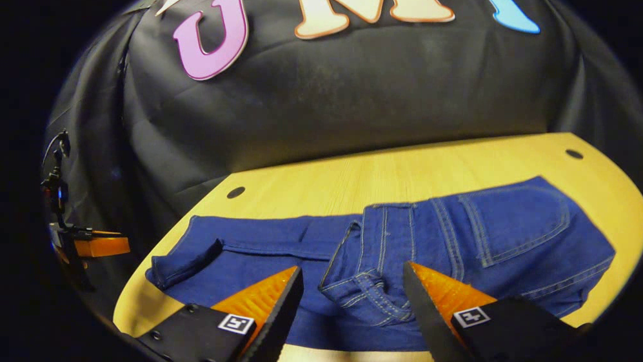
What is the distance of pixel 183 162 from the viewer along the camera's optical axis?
67.4 centimetres

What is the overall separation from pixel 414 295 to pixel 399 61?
47.2 cm

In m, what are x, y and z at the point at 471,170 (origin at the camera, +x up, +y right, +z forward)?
(0.026, 0.304, 0.339)

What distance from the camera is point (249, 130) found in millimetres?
542

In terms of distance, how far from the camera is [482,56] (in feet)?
0.925

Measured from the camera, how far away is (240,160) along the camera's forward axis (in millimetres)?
620

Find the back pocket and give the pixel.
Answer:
[517, 221]

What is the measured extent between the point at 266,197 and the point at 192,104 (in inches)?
16.61

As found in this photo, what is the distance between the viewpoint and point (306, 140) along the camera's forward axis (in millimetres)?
532

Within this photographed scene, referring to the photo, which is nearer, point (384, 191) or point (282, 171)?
point (384, 191)

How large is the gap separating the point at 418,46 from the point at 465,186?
0.355 metres

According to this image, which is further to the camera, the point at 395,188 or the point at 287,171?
the point at 287,171

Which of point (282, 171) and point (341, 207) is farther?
point (282, 171)

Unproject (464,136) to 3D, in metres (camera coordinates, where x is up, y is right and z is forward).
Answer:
(0.136, 0.372, 0.435)

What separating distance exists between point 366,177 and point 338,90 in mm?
235

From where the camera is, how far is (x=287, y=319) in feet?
0.312

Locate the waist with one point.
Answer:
[375,266]

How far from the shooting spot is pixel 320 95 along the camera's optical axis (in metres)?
0.447

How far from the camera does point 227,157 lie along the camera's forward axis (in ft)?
2.033
